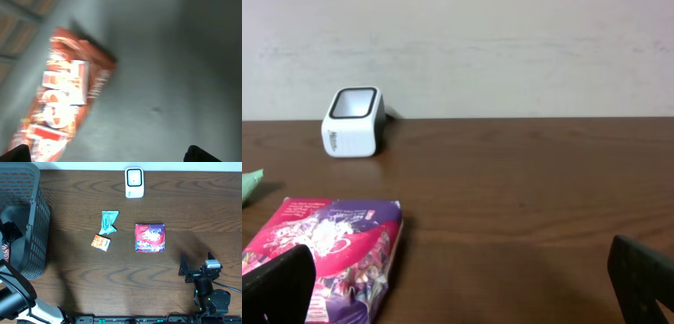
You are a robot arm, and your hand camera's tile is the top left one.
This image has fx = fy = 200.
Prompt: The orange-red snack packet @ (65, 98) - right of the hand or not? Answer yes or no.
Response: no

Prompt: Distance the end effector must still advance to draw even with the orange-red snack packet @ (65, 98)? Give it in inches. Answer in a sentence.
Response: The forward distance from the fingertips along the tool axis to the orange-red snack packet @ (65, 98) is 2.2 in.

